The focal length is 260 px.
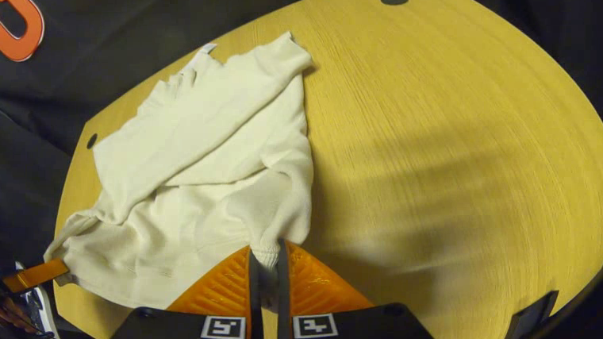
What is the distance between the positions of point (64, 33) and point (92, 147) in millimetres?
385

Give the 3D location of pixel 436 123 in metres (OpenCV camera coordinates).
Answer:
(0.149, -0.051, 0.247)

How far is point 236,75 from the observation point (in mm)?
367

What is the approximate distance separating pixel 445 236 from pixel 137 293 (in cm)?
32.6

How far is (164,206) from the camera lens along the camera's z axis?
29.3 cm

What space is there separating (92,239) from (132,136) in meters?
0.222

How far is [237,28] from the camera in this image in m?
0.508

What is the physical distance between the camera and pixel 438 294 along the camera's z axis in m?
0.176

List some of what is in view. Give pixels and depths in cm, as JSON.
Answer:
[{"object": "sweatshirt", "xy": [203, 164], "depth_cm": 29.9}]

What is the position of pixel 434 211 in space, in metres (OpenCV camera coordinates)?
(0.123, 0.047, 0.212)

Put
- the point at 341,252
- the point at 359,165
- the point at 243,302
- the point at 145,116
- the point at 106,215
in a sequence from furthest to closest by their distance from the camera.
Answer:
1. the point at 145,116
2. the point at 106,215
3. the point at 359,165
4. the point at 341,252
5. the point at 243,302

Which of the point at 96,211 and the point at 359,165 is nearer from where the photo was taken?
the point at 359,165

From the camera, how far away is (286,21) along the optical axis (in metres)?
0.450

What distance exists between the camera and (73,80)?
48.5 centimetres

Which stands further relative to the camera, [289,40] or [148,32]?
[148,32]

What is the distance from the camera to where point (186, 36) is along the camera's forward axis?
496 mm

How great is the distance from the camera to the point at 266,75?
337mm

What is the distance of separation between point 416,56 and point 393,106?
0.107 metres
